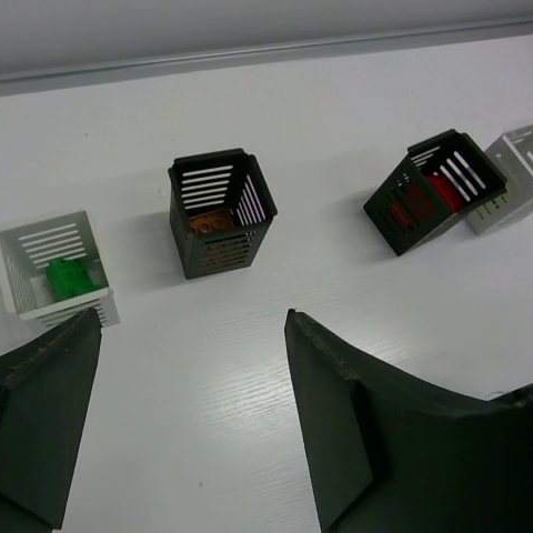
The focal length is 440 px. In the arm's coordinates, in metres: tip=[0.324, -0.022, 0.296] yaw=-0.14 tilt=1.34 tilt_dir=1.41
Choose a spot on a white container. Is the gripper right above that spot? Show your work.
White container: pixel (30, 244)
Spot straight below the gripper: (175, 424)
Offset right in the picture ≈ -0.136 m
Offset up in the picture ≈ 0.142 m
Picture right, in the arm's axes = (cos(yaw), sin(yaw)) = (cos(-0.14), sin(-0.14)) = (0.990, -0.140)
Picture up, in the arm's axes = (-sin(yaw), cos(yaw)) = (0.140, 0.990)
Move = offset right × picture right + offset up × picture up = -0.136 × (0.990, -0.140) + 0.142 × (0.140, 0.990) = (-0.115, 0.160) m
New position = tip + move = (0.324, -0.022) + (-0.115, 0.160) = (0.209, 0.138) m
Distance to move = √((-0.115)² + 0.160²) = 0.197 m
Lined up (within 0.02 m)? 0.197 ≥ 0.02, so no
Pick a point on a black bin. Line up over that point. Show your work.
Black bin: pixel (222, 211)
Spot straight below the gripper: (175, 424)
Offset right in the picture ≈ 0.046 m
Offset up in the picture ≈ 0.229 m
Picture right, in the arm's axes = (cos(yaw), sin(yaw)) = (cos(-0.14), sin(-0.14)) = (0.990, -0.140)
Picture up, in the arm's axes = (-sin(yaw), cos(yaw)) = (0.140, 0.990)
Move = offset right × picture right + offset up × picture up = 0.046 × (0.990, -0.140) + 0.229 × (0.140, 0.990) = (0.078, 0.220) m
New position = tip + move = (0.324, -0.022) + (0.078, 0.220) = (0.402, 0.198) m
Distance to move = √(0.078² + 0.220²) = 0.233 m
Lined up before the move (within 0.02 m)? 0.233 ≥ 0.02, so no
